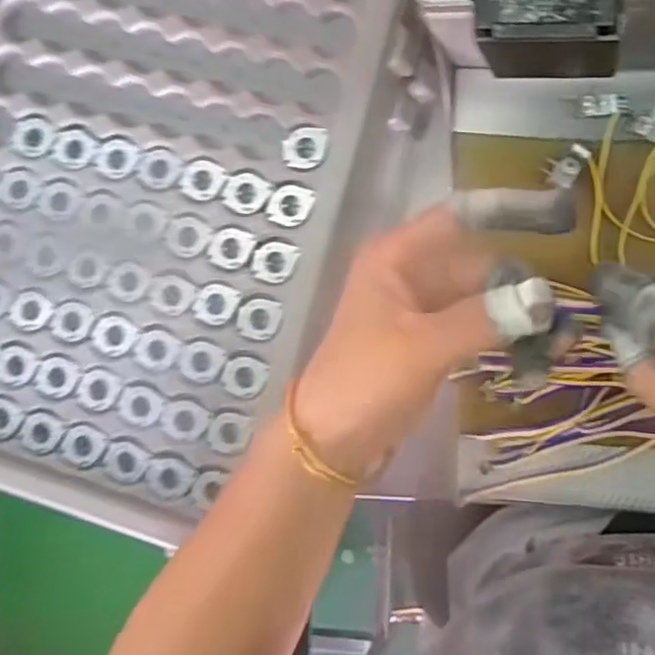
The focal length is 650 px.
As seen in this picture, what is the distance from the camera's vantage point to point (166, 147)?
428 millimetres

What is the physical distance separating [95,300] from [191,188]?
94 millimetres

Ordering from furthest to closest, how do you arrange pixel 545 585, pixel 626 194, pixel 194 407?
pixel 194 407 > pixel 626 194 > pixel 545 585

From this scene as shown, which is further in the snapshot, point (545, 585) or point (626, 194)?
point (626, 194)

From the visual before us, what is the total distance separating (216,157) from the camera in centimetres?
41.8

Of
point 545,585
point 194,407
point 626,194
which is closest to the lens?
point 545,585

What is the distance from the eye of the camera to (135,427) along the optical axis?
0.46m

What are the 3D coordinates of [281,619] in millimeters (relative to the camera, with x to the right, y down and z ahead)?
(-15, 124, 321)

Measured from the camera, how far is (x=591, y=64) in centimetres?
24.9

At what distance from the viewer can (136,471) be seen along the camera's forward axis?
17.90 inches

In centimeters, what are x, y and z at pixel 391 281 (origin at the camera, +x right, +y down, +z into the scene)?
(2.5, -1.9, 24.7)

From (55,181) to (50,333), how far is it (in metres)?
0.10

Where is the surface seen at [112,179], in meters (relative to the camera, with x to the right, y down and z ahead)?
(-0.130, -0.099, 0.444)

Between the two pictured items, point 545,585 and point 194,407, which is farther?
point 194,407

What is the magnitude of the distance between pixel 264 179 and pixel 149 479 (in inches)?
7.76

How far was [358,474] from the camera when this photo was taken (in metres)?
0.29

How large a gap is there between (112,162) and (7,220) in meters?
0.08

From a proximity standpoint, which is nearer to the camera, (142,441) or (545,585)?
(545,585)

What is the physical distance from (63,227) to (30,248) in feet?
0.08

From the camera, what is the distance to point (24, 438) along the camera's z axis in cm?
48.1

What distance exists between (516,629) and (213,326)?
253 mm

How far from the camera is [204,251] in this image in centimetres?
42.4

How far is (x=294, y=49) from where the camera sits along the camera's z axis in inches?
15.64
